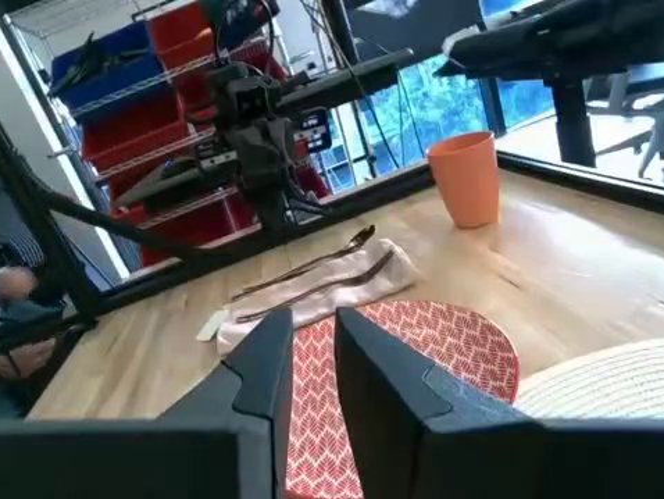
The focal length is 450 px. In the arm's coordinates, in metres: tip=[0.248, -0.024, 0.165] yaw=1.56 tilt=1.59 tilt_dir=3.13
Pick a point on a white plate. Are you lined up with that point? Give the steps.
White plate: at (638, 382)
Where the gripper would land, going straight down: below the image
Offset right in the image: about 0.158 m
Offset up in the image: about 0.135 m
Image right, in the arm's axes = (cos(yaw), sin(yaw)) = (cos(1.56), sin(1.56)) = (0.011, 1.000)
Image up, in the arm's axes = (-sin(yaw), cos(yaw)) = (-1.000, 0.011)
Move = offset right * image right + offset up * image up = 0.158 * (0.011, 1.000) + 0.135 * (-1.000, 0.011) = (-0.133, 0.159) m
New position = tip + move = (0.248, -0.024) + (-0.133, 0.159) = (0.115, 0.135) m
Distance to move = sqrt((-0.133)^2 + 0.159^2) = 0.207 m
Lined up (within 0.02 m)? 0.207 >= 0.02, so no
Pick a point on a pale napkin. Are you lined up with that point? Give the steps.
Pale napkin: at (321, 299)
Where the gripper would land, going straight down: below the image
Offset right in the image: about -0.023 m
Offset up in the image: about 0.378 m
Image right, in the arm's axes = (cos(yaw), sin(yaw)) = (cos(1.56), sin(1.56)) = (0.011, 1.000)
Image up, in the arm's axes = (-sin(yaw), cos(yaw)) = (-1.000, 0.011)
Move = offset right * image right + offset up * image up = -0.023 * (0.011, 1.000) + 0.378 * (-1.000, 0.011) = (-0.378, -0.019) m
New position = tip + move = (0.248, -0.024) + (-0.378, -0.019) = (-0.130, -0.043) m
Distance to move = sqrt((-0.378)^2 + (-0.019)^2) = 0.378 m
Lined up (within 0.02 m)? 0.378 >= 0.02, so no
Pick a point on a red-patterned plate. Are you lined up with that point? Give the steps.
Red-patterned plate: at (464, 342)
Where the gripper would land, going straight down: below the image
Offset right in the image: about 0.082 m
Offset up in the image: about 0.211 m
Image right, in the arm's axes = (cos(yaw), sin(yaw)) = (cos(1.56), sin(1.56)) = (0.011, 1.000)
Image up, in the arm's axes = (-sin(yaw), cos(yaw)) = (-1.000, 0.011)
Move = offset right * image right + offset up * image up = 0.082 * (0.011, 1.000) + 0.211 * (-1.000, 0.011) = (-0.210, 0.084) m
New position = tip + move = (0.248, -0.024) + (-0.210, 0.084) = (0.038, 0.060) m
Distance to move = sqrt((-0.210)^2 + 0.084^2) = 0.226 m
Lined up (within 0.02 m)? 0.226 >= 0.02, so no
